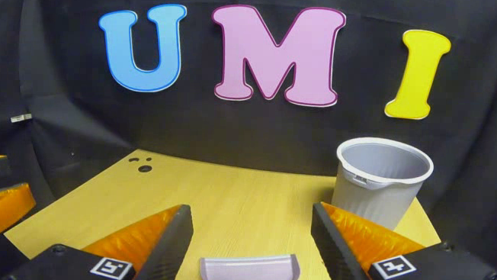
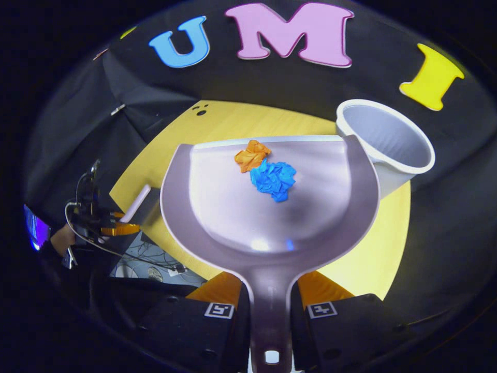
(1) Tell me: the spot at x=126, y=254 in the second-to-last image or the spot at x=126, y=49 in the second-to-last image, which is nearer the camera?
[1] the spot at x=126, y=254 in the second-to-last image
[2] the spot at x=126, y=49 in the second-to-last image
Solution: 1
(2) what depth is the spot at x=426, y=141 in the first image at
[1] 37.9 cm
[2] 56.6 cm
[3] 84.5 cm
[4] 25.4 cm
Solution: 2
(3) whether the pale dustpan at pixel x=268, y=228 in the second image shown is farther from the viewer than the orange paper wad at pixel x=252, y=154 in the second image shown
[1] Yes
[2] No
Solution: 2
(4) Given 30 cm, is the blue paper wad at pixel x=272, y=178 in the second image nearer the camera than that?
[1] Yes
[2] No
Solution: 1
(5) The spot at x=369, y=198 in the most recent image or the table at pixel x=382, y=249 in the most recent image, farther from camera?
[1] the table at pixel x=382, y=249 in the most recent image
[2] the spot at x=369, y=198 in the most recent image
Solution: 1
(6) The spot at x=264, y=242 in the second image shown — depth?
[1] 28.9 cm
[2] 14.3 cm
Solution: 2
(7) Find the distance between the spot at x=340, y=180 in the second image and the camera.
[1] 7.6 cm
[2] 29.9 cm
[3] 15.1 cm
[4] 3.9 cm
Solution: 3
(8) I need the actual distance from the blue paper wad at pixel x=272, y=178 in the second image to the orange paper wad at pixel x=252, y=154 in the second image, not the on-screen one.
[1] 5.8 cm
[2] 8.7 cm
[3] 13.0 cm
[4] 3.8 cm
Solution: 4
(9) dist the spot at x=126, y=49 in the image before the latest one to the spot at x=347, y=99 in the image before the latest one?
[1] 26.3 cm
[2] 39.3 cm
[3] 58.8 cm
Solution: 3
